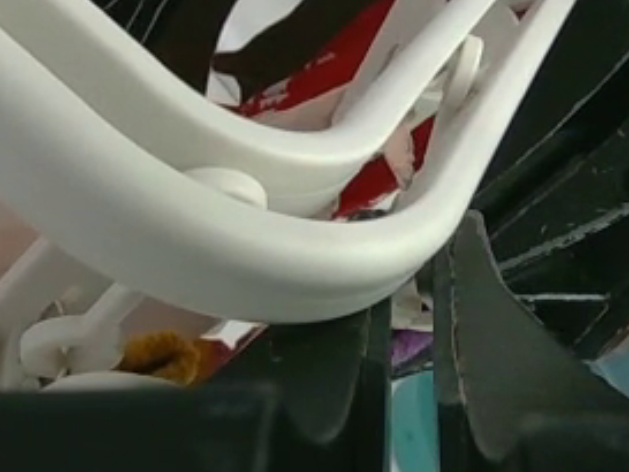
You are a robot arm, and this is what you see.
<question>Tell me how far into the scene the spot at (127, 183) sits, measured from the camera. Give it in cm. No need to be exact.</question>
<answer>The spot at (127, 183) sits about 9 cm away.</answer>
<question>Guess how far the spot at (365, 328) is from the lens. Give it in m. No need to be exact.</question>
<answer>It's about 0.10 m away.</answer>
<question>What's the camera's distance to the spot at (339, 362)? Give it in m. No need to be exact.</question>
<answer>Around 0.09 m.</answer>
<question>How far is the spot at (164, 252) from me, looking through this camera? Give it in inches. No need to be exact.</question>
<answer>Somewhere near 3 in.</answer>
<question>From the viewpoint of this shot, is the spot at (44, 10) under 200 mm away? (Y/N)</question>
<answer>Y.</answer>
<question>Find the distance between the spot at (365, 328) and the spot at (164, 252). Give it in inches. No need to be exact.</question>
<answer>The distance is about 1 in.</answer>
